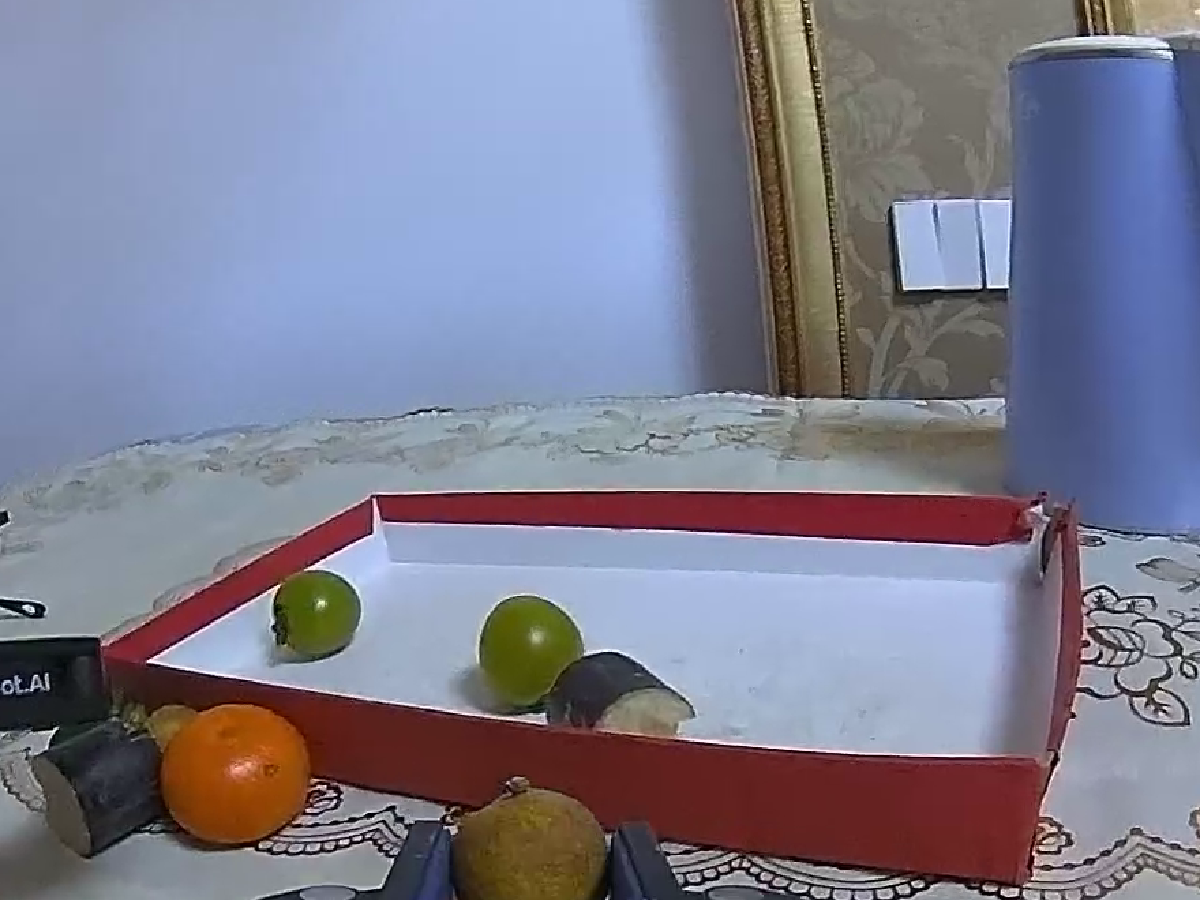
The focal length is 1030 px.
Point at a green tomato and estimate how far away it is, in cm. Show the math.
Position in the image: (528, 638)
Edge pixels: (491, 685), (557, 607)
Size in the image = sqrt((557 - 491)^2 + (685 - 607)^2) = 102 px
Physical size: about 3.3 cm
Distance from the camera = focal length * physical size / size in the image = 1030 * 3.3 / 102 = 33.3 cm
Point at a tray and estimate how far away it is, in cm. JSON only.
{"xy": [877, 657], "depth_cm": 33.8}
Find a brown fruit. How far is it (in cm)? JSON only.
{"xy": [528, 861], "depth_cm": 13.0}
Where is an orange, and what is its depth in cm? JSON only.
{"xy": [233, 768], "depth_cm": 28.3}
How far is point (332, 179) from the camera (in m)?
1.067
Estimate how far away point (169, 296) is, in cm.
114.7
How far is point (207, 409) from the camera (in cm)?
119.2
